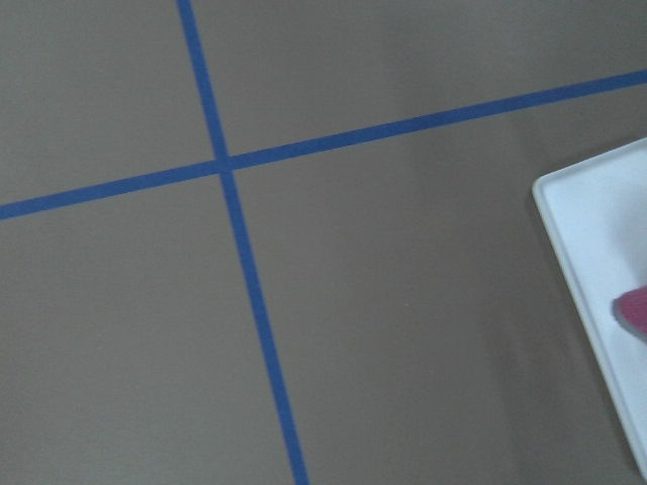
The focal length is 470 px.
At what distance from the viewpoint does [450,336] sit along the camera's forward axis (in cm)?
33.0

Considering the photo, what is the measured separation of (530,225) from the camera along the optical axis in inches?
12.97

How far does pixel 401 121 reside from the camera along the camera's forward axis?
333 millimetres

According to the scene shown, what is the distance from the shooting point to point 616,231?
0.33 meters

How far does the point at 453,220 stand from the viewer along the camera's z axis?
331mm

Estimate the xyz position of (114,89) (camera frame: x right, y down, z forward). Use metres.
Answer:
(-0.151, -0.113, 0.339)

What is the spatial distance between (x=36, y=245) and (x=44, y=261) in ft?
0.04

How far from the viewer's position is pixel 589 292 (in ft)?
1.07

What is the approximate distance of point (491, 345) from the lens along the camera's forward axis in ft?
1.08

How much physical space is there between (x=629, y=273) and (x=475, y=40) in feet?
0.64

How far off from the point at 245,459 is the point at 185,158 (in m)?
0.22

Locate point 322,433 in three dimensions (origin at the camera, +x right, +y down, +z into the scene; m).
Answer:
(-0.001, 0.133, 0.332)

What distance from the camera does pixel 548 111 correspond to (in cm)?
33.0

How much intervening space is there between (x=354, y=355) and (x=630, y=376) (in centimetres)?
19.2
